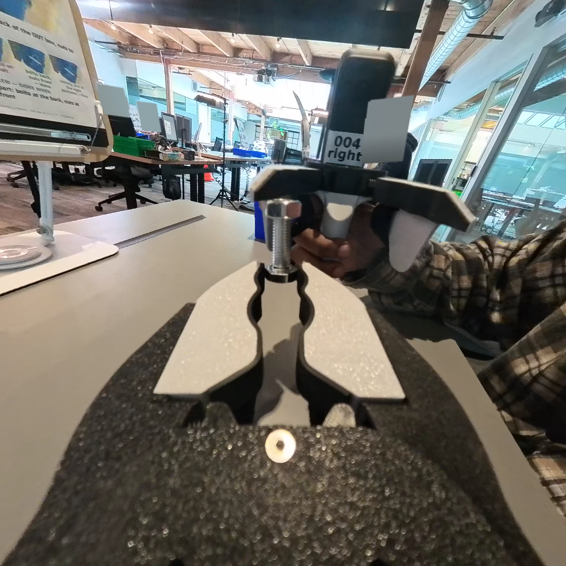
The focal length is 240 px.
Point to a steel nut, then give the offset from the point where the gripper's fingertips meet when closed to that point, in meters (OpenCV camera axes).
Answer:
[279,271], offset (-0.001, 0.004, -0.020)

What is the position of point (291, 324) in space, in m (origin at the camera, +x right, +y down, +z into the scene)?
(0.011, 0.056, 0.321)

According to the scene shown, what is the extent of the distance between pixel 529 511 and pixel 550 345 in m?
0.158

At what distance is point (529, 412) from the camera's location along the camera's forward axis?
254 millimetres

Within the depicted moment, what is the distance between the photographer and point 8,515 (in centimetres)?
13.2

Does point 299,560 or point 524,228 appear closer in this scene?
point 299,560

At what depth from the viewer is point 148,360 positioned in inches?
2.79

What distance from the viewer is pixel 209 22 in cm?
360.7

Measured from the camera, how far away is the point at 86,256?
0.383 metres

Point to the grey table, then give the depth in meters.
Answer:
[92, 306], 0.290 meters

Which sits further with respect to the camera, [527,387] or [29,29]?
[29,29]

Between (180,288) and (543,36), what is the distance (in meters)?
4.836

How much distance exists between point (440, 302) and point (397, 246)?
0.214 metres

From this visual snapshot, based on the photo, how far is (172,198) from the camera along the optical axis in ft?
10.788

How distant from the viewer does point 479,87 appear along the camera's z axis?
13.108 feet

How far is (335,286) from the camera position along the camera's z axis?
0.106m

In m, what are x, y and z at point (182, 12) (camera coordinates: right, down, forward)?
(-1.539, -4.153, 3.642)

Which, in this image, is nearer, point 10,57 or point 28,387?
point 28,387

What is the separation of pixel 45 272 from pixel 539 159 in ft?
12.992

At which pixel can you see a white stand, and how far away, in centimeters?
[46, 189], 36.6 centimeters

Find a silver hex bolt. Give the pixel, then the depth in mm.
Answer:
(280, 233), 116 mm
